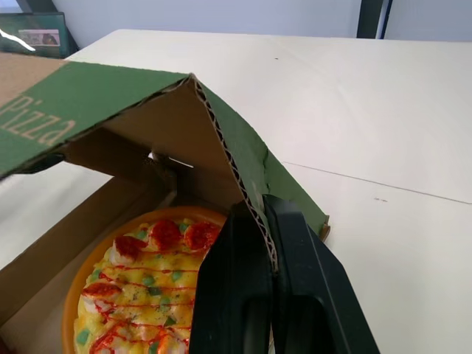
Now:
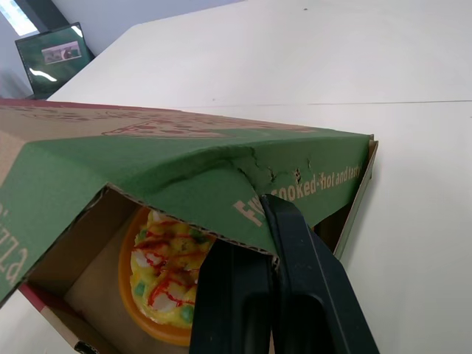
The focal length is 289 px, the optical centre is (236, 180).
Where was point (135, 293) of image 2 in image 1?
[77, 340]
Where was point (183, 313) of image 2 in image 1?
out of view
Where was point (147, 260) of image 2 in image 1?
[96, 306]
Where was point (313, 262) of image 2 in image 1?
on the gripper
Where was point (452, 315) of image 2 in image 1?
out of view
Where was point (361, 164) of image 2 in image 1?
hidden
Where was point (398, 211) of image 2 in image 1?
hidden
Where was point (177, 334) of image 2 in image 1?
out of view
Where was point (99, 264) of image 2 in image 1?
[44, 297]
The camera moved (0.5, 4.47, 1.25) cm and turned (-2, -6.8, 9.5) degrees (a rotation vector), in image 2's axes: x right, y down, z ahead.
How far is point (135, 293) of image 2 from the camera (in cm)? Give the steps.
In image 1: (77, 340)
Lens distortion: small
With the camera's turn undone = (77, 340) rotated by (2, 6.8, -9.5) degrees = (147, 339)
Parallax in y = 339 − 293 = 46 px
Pixels from centre = 339 − 180 = 159 px
Depth = (focal length × move down − pixels from centre × move ahead) ÷ parallax = (289 × 4.47 − 159 × 1.25) ÷ 46 = (1291.83 − 198.75) ÷ 46 = 1093.08 ÷ 46 = 23.8 cm
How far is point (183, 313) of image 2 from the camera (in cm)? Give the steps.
In image 1: out of view, so can't triangulate
Depth by eye ≈ 20.5 cm
